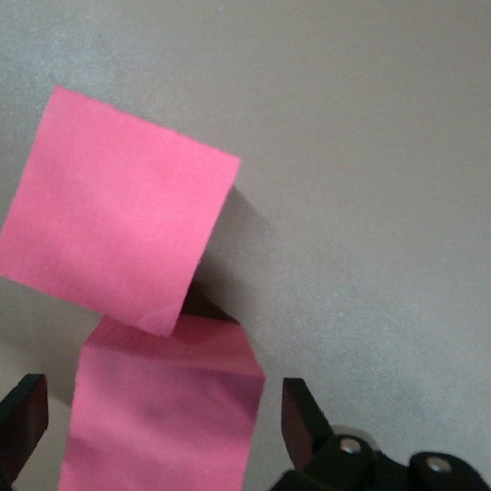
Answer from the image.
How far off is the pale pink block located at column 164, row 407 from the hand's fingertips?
Estimated at 4.1 cm.
